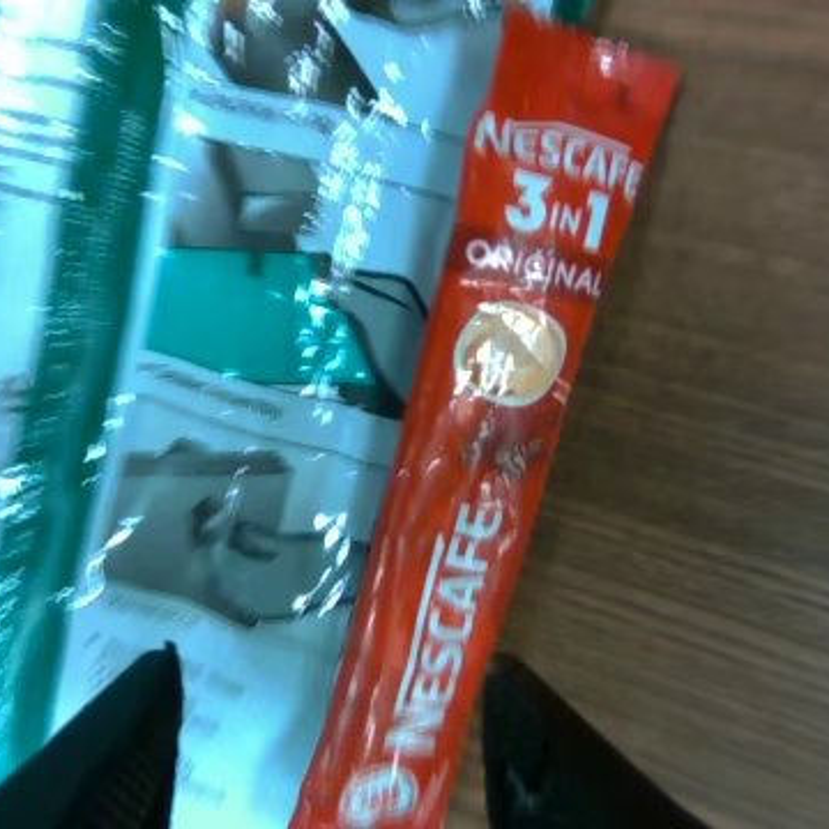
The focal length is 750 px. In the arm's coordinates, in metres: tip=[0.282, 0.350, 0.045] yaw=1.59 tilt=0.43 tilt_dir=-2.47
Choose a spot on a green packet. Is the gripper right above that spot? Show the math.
Green packet: pixel (12, 104)
Where the gripper would land: (385, 598)
Error right in the image: about -0.074 m
Error up in the image: about 0.089 m
Image right, in the arm's axes = (cos(yaw), sin(yaw)) = (cos(1.59), sin(1.59)) = (-0.019, 1.000)
Image up, in the arm's axes = (-sin(yaw), cos(yaw)) = (-1.000, -0.019)
Move = error right * image right + error up * image up = -0.074 * (-0.019, 1.000) + 0.089 * (-1.000, -0.019) = (-0.088, -0.076) m
Target = tip + move = (0.282, 0.350) + (-0.088, -0.076) = (0.194, 0.274) m
Length of the move = sqrt((-0.088)^2 + (-0.076)^2) = 0.116 m
Lined up (within 0.02 m)? 0.116 >= 0.02, so no
